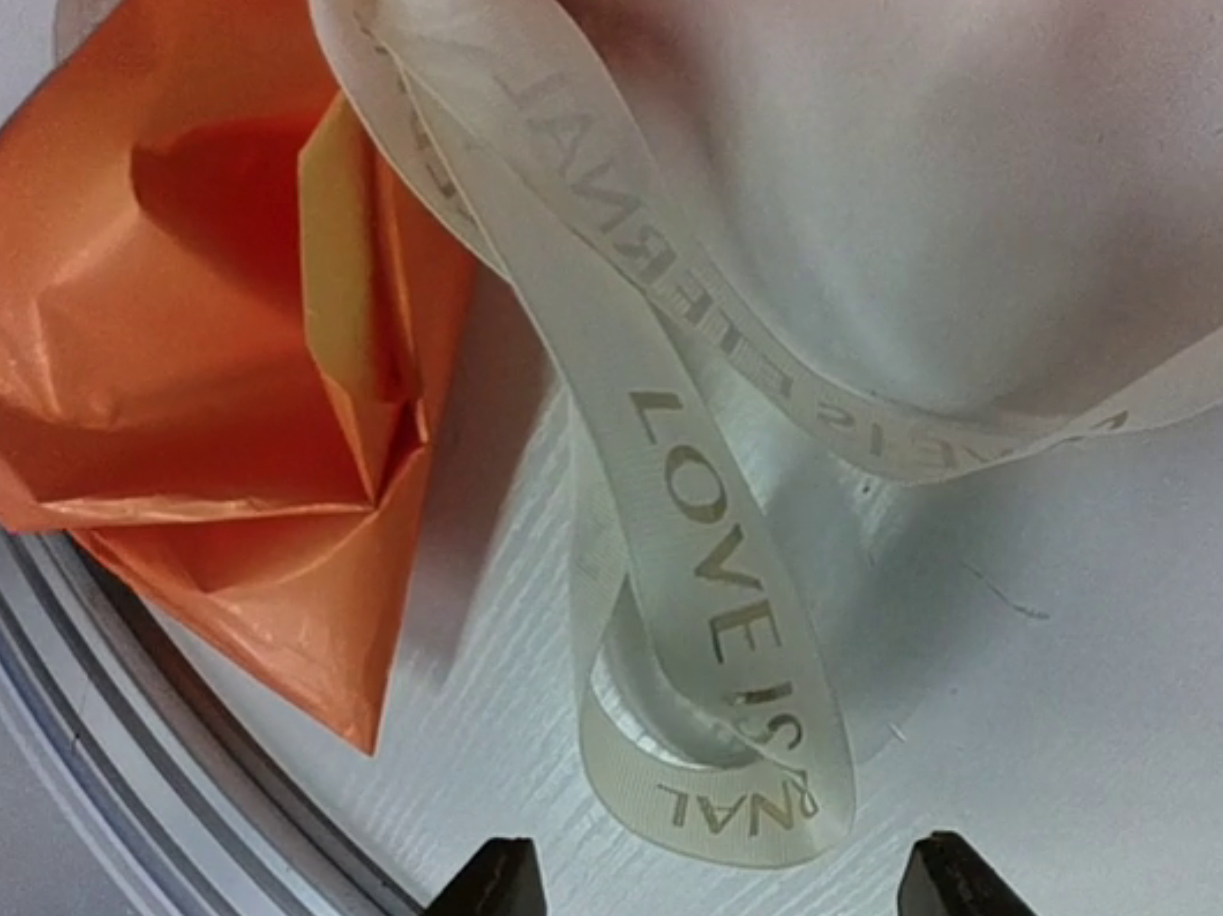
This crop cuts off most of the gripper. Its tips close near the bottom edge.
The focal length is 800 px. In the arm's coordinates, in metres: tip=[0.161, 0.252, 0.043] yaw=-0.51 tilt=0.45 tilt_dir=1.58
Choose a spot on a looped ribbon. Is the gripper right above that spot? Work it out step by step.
Looped ribbon: at (672, 741)
Going straight down, the gripper lands at: (794, 733)
Gap right in the picture ≈ -0.024 m
Gap up in the picture ≈ -0.003 m
Picture right, in the arm's axes = (cos(yaw), sin(yaw)) = (cos(-0.51), sin(-0.51)) = (0.873, -0.488)
Picture up, in the arm's axes = (-sin(yaw), cos(yaw)) = (0.488, 0.873)
Move = gap right × picture right + gap up × picture up = -0.024 × (0.873, -0.488) + (-0.003) × (0.488, 0.873) = (-0.022, 0.009) m
Target = tip + move = (0.161, 0.252) + (-0.022, 0.009) = (0.139, 0.261) m
Distance to move = √((-0.022)² + 0.009²) = 0.024 m
Lined up (within 0.02 m)? 0.024 ≥ 0.02, so no
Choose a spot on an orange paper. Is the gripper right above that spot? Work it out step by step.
Orange paper: at (231, 301)
Going straight down, the gripper lands at: (794, 733)
Gap right in the picture ≈ -0.078 m
Gap up in the picture ≈ 0.079 m
Picture right, in the arm's axes = (cos(yaw), sin(yaw)) = (cos(-0.51), sin(-0.51)) = (0.873, -0.488)
Picture up, in the arm's axes = (-sin(yaw), cos(yaw)) = (0.488, 0.873)
Move = gap right × picture right + gap up × picture up = -0.078 × (0.873, -0.488) + 0.079 × (0.488, 0.873) = (-0.030, 0.107) m
Target = tip + move = (0.161, 0.252) + (-0.030, 0.107) = (0.131, 0.359) m
Distance to move = √((-0.030)² + 0.107²) = 0.111 m
Lined up (within 0.02 m)? 0.111 ≥ 0.02, so no
